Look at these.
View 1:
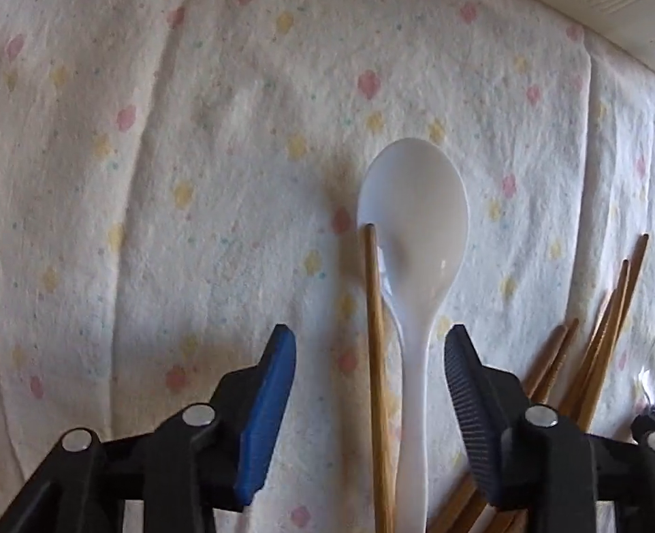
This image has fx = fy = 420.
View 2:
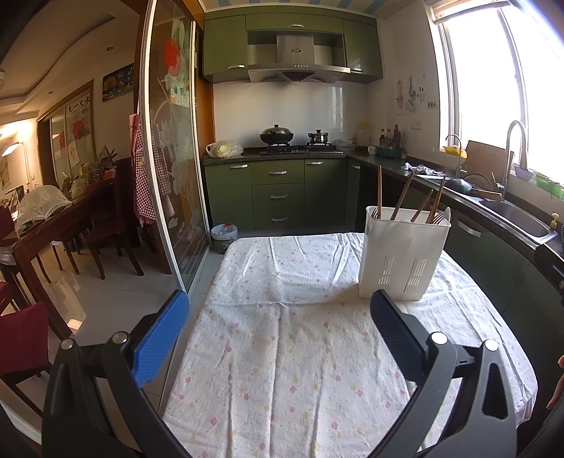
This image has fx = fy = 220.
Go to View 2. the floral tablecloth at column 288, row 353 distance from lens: 11 in
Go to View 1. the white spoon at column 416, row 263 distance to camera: 5 in
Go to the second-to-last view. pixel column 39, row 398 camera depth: 5 in
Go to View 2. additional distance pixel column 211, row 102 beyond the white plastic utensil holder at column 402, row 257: 66 in
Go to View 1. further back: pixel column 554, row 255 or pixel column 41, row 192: pixel column 554, row 255
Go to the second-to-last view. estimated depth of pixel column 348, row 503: 6 in
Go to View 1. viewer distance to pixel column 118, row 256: 5 in
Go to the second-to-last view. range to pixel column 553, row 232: 6 in
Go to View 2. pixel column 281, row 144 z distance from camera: 78 in
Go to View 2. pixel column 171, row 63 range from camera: 38 in
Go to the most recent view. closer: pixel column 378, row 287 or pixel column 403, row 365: pixel column 403, row 365
